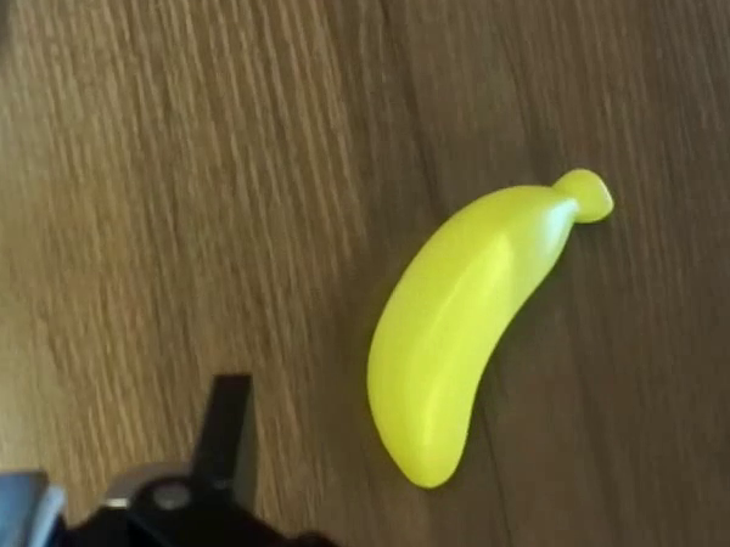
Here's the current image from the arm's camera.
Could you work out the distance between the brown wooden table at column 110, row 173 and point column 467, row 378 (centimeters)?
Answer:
Approximately 11.8cm.
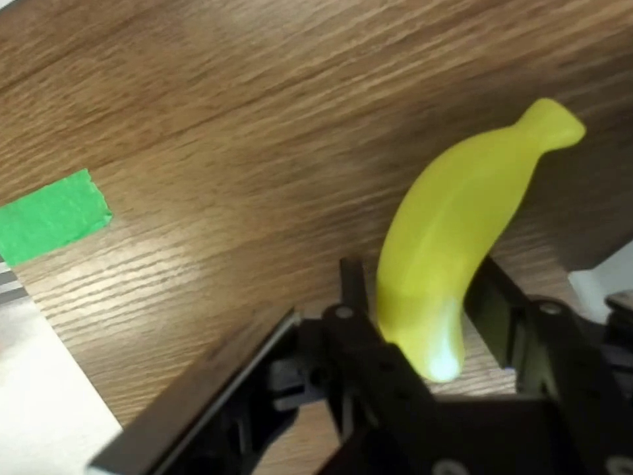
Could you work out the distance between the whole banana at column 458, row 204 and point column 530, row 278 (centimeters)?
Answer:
Approximately 4.9cm.
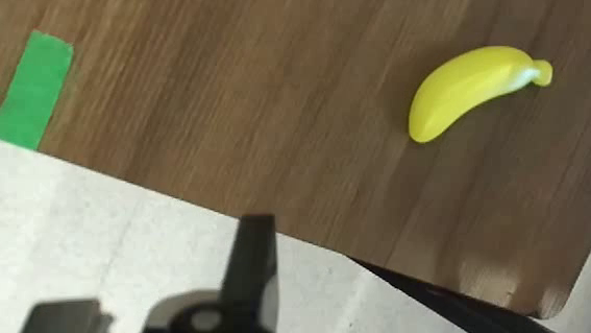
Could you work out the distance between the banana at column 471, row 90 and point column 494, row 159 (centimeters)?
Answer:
Approximately 7.1cm.
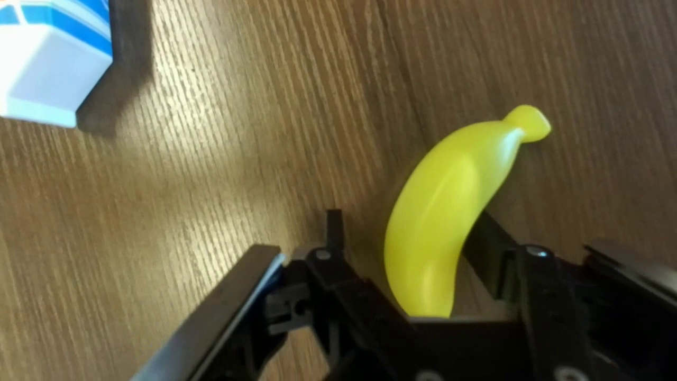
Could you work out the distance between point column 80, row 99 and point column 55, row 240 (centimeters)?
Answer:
Approximately 6.4cm.
